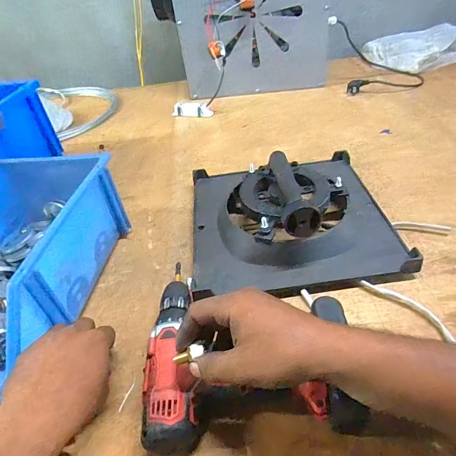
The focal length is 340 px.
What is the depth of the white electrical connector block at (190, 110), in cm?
93.6
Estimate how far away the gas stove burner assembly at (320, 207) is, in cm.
52.4
